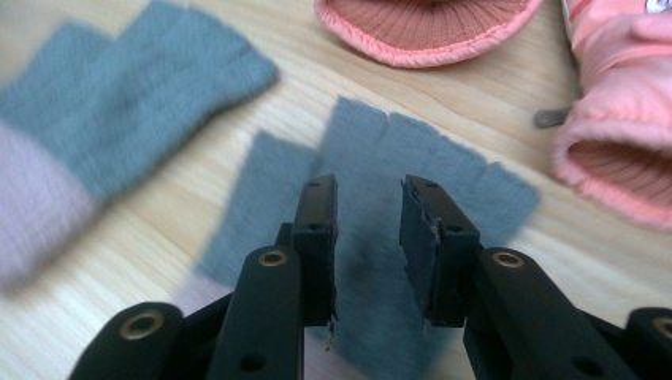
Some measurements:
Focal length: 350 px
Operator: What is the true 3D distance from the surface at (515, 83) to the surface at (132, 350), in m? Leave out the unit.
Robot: 0.194
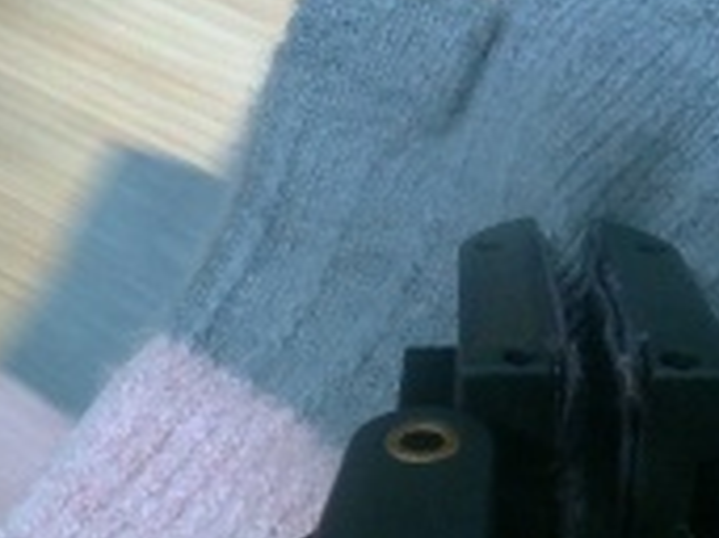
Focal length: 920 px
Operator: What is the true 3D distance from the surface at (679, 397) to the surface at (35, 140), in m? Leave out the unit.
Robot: 0.227
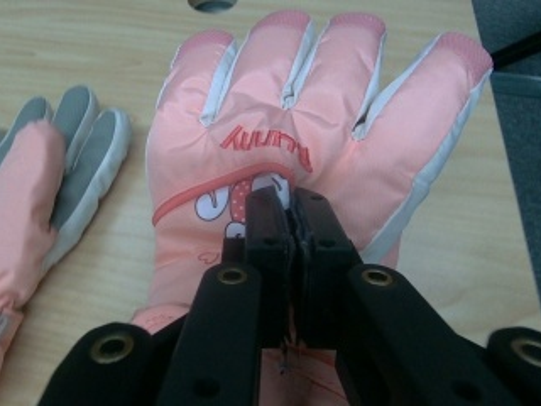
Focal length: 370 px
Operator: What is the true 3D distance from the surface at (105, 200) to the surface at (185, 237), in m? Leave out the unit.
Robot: 0.145
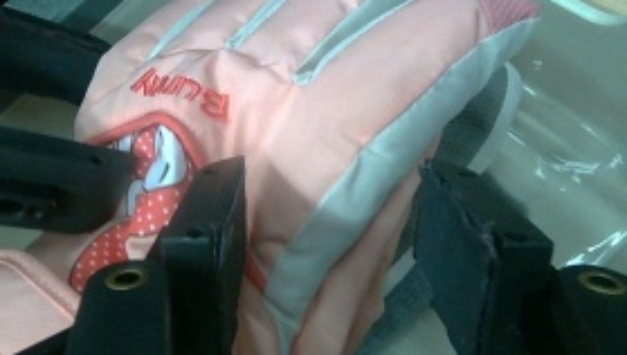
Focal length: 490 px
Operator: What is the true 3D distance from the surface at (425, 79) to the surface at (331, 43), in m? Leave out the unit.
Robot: 0.023
